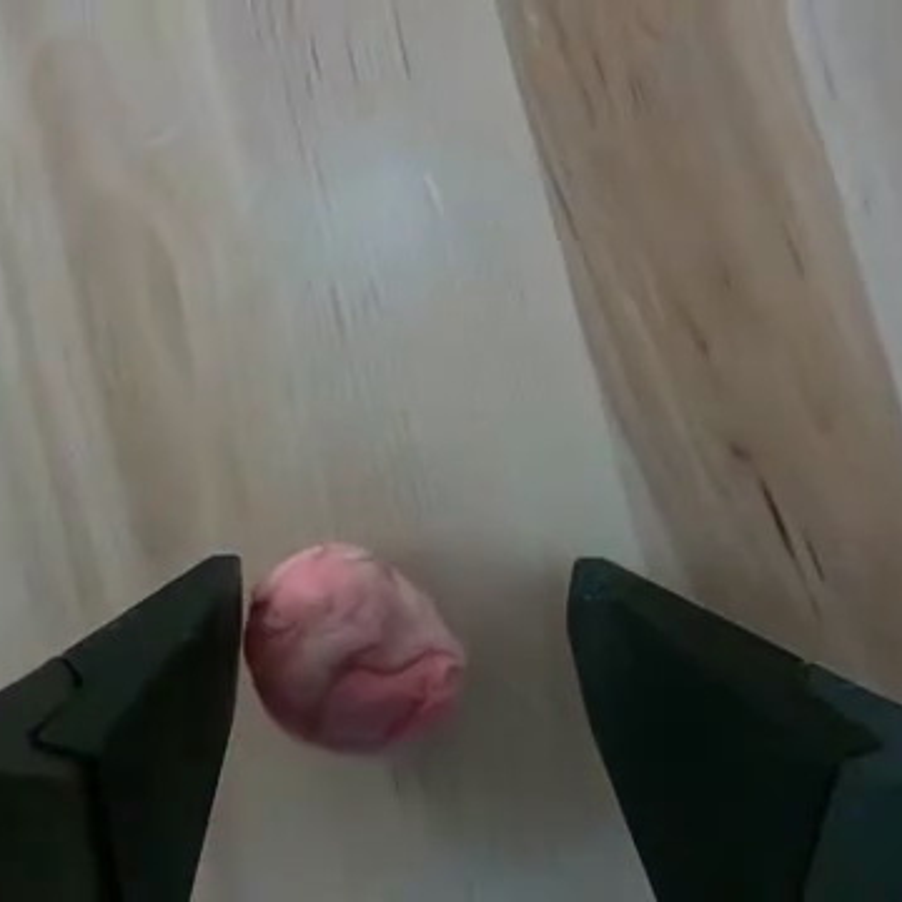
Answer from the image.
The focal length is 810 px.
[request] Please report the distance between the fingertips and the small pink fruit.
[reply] 1.7 centimetres
